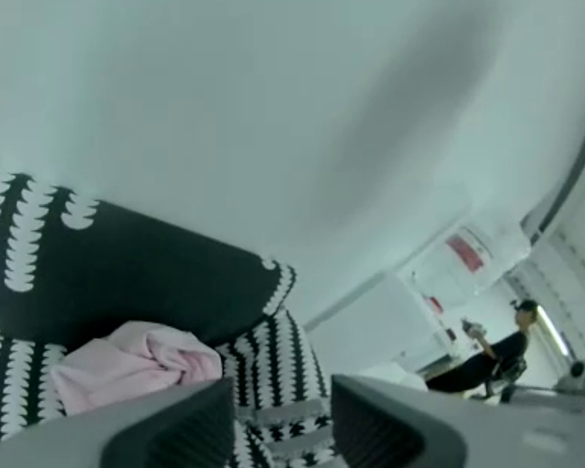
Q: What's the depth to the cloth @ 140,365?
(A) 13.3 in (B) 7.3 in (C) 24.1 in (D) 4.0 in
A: (A)
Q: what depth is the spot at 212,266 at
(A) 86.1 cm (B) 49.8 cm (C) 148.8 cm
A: (B)
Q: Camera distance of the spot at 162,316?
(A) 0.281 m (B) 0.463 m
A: (B)
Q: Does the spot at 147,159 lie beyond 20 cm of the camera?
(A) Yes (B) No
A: (A)
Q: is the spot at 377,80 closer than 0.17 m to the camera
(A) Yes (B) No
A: (B)
